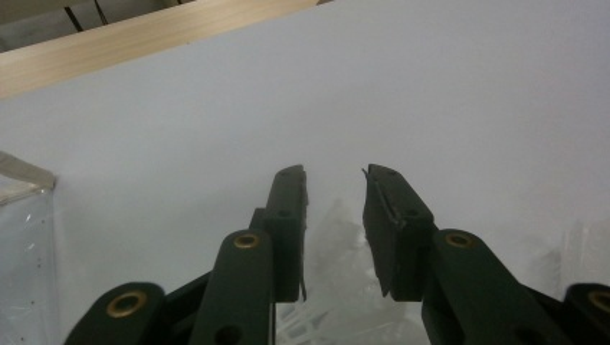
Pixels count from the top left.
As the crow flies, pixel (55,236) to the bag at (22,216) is 1.0 inches.
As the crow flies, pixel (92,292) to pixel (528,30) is 13.6 inches.
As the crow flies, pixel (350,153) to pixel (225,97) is 3.8 inches.
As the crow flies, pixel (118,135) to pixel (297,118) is 4.6 inches.
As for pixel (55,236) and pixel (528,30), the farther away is pixel (528,30).
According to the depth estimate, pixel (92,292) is 5.9 inches from the camera.
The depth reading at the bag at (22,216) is 6.8 inches.
